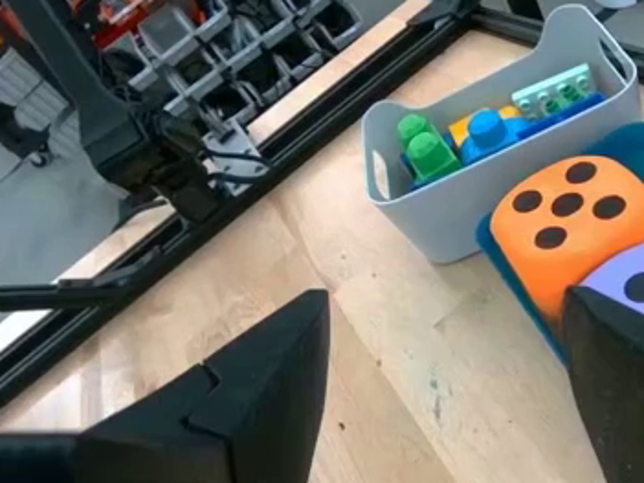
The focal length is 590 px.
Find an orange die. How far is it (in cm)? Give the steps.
Location: (580, 212)
Opposite edges: (517, 274), (635, 177)
Size in the image = √((635 - 517)² + (274 - 177)²) = 153 px
Real size ≈ 7.9 cm
Depth = focal length · real size / size in the image = 590 · 7.9 / 153 = 30.5 cm
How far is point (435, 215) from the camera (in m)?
0.409
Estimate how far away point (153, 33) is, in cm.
212.6
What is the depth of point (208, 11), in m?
2.145
